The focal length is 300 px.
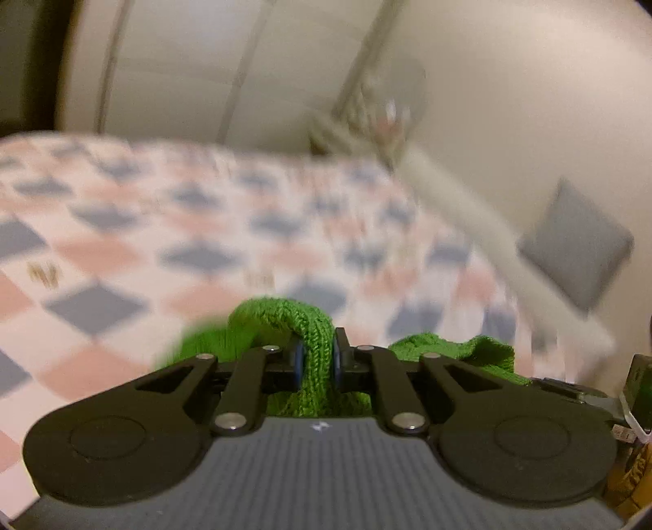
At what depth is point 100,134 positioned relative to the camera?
1.48 meters

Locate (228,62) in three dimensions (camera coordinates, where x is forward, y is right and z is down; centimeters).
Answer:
(161.0, -59.5, -129.0)

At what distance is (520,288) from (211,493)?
128.6 cm

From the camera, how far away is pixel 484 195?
1356 mm

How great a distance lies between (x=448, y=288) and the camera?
81.2cm

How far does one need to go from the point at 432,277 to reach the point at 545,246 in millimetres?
612

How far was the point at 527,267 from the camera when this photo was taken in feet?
3.42

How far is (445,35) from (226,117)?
1.57 meters

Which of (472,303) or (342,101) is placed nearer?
(472,303)

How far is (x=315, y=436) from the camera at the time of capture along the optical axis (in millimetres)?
58

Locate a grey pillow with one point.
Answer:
[579,245]

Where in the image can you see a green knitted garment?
(314, 326)

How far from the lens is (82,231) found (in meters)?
0.53

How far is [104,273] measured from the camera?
49.9 centimetres

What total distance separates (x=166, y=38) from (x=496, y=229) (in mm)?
2098

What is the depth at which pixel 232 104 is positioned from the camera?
1.84 m

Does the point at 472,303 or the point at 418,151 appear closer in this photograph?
the point at 472,303

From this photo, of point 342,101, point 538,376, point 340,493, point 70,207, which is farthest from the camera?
point 342,101

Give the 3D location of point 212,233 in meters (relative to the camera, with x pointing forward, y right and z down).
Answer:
(0.749, -0.276, -0.072)
